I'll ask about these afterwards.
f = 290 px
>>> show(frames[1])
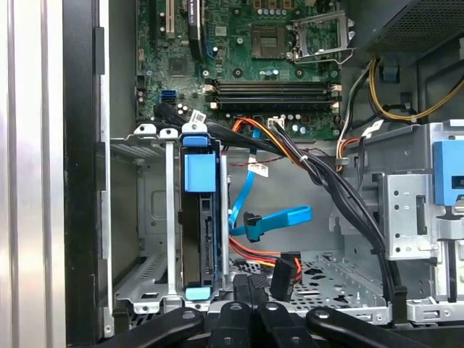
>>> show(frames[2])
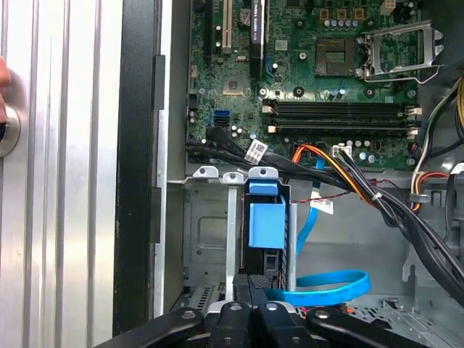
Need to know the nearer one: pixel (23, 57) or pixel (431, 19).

Pixel (431, 19).

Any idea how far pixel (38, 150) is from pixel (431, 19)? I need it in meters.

0.452 m.

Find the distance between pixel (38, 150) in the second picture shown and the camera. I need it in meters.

0.348 m.

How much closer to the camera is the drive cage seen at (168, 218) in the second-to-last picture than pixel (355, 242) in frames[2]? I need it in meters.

0.119 m.

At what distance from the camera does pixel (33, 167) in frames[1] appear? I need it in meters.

0.174 m.

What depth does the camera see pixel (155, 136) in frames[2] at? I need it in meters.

0.163 m.

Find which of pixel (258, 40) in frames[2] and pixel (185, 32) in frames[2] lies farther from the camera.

Pixel (185, 32) in frames[2].

